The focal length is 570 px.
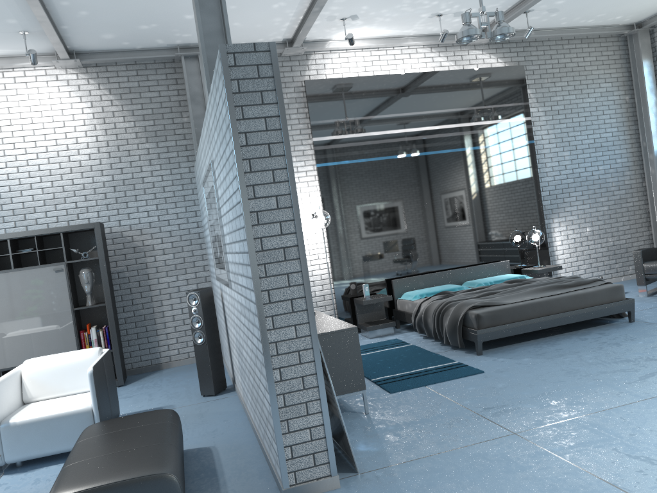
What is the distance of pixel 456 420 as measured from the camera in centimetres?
396

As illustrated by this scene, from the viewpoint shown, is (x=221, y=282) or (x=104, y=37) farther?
(x=104, y=37)

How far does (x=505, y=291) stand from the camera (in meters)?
6.45

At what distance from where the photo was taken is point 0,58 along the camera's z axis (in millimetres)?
6641

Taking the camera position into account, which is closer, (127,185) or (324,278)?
(127,185)

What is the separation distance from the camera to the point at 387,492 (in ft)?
9.98

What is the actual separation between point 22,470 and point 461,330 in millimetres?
4088

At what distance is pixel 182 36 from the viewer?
684 cm

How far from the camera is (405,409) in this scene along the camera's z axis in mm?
4346

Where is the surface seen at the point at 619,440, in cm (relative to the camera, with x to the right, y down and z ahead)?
(167, 112, 327)

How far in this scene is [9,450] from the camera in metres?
4.20

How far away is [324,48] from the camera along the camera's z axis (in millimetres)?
7637

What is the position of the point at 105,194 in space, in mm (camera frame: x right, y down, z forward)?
(-2788, -646, 7114)

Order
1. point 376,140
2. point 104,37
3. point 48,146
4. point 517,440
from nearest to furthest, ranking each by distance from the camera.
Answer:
point 517,440 → point 104,37 → point 48,146 → point 376,140

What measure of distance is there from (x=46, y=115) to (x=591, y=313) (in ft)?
22.0

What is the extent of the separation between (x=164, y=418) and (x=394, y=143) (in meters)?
5.29

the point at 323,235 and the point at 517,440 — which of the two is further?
the point at 323,235

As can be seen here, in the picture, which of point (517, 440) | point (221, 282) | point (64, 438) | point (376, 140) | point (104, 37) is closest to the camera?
point (517, 440)

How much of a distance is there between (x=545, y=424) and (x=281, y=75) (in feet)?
18.7

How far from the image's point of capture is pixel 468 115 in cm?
827

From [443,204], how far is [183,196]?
3.61m

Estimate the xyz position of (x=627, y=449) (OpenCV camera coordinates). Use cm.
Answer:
(165, 112, 315)

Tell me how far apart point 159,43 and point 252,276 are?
498 centimetres
